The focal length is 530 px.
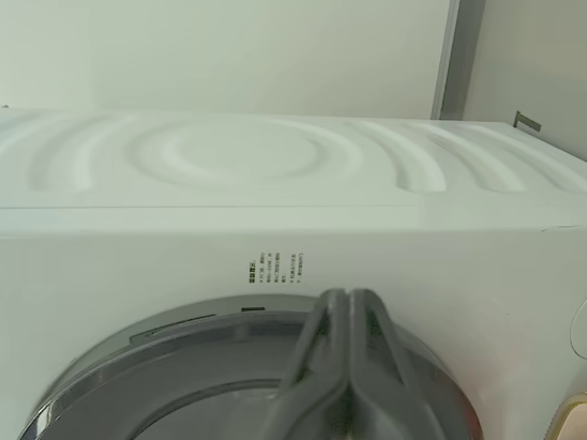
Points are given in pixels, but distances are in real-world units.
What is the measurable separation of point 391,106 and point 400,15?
5.98 inches

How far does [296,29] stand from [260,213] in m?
0.601

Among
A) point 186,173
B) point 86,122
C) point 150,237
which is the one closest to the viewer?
point 150,237

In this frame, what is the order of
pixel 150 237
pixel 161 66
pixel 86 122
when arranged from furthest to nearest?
1. pixel 161 66
2. pixel 86 122
3. pixel 150 237

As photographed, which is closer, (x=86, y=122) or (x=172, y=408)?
(x=172, y=408)

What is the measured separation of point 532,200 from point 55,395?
1.532 ft

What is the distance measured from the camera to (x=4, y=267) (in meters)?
0.416

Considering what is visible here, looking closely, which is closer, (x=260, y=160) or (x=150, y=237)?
(x=150, y=237)

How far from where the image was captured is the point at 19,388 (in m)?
0.452

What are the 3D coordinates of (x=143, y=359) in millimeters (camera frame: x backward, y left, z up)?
(-419, 120, -110)

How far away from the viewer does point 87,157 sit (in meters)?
0.590

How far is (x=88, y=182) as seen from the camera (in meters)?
0.518

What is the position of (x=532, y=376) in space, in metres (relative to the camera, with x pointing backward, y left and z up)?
(-0.496, -0.239, -0.154)

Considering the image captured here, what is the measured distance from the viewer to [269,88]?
0.994m

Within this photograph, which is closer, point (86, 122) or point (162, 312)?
point (162, 312)

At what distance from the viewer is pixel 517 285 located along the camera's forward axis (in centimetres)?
45.9

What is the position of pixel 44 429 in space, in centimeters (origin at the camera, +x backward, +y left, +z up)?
(-43.1, 20.8, -17.4)

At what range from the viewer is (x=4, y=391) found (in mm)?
452

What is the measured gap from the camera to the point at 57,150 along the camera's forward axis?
609 mm

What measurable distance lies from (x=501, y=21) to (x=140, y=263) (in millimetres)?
787

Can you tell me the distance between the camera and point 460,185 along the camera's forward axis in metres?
0.543

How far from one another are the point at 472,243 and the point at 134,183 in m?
0.314

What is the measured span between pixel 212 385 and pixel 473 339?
0.807 ft
